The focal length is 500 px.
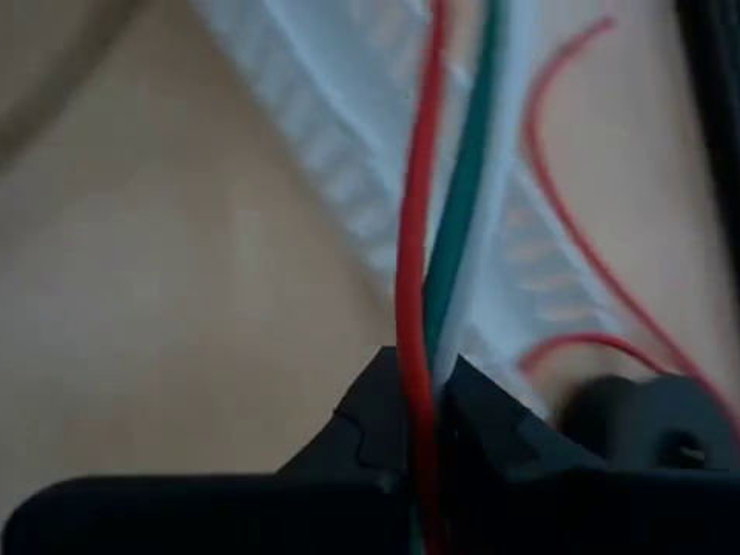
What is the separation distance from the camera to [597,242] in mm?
256

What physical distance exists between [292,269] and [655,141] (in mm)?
229

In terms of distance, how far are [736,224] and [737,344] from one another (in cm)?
6.7

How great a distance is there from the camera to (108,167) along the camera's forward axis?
0.177 m

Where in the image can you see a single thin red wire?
[549,185]

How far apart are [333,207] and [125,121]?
0.084 m

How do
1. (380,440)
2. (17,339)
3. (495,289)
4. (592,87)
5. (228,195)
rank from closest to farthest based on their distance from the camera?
1. (380,440)
2. (17,339)
3. (228,195)
4. (495,289)
5. (592,87)

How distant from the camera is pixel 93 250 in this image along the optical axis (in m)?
0.170

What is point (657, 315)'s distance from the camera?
10.28 inches

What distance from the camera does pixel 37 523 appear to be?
0.116ft

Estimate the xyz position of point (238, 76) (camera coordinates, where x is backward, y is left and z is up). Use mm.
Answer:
(-202, 54, 82)

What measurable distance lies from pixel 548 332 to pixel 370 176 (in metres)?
0.107

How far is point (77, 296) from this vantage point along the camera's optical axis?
16.5cm

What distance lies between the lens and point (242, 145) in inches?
7.76

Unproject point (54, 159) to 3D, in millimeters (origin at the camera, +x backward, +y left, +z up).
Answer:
(-171, 110, 41)

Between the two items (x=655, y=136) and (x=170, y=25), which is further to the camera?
(x=655, y=136)

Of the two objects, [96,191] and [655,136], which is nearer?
[96,191]

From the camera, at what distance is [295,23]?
0.666 ft
